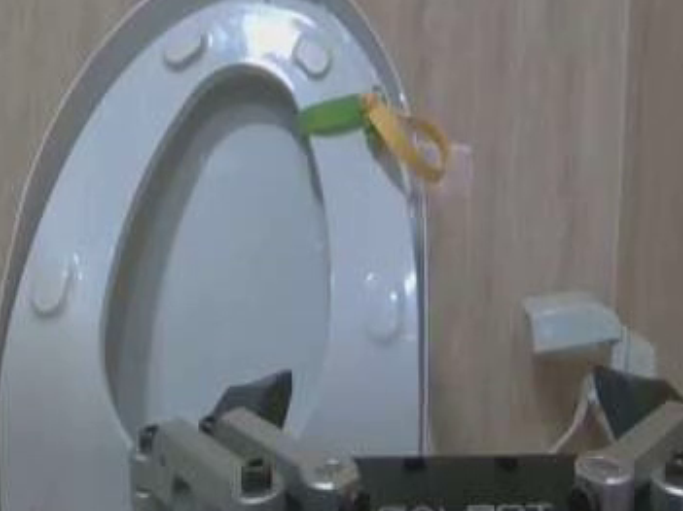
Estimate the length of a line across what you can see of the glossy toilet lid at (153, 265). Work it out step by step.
Actual size ≈ 39.2 cm
Edge pixels: (8, 265), (423, 265)
Size in pixels = 423 − 8 = 415 px
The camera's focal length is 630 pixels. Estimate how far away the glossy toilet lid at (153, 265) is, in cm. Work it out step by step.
Distance from the camera = focal length × actual size / size in pixels = 630 × 39.2 / 415 = 59.5 cm
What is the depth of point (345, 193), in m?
0.595
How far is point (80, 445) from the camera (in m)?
0.538
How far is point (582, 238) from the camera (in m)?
0.952
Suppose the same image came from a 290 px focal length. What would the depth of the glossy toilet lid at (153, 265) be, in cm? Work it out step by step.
Distance from the camera = focal length × actual size / size in pixels = 290 × 39.2 / 415 = 27.4 cm
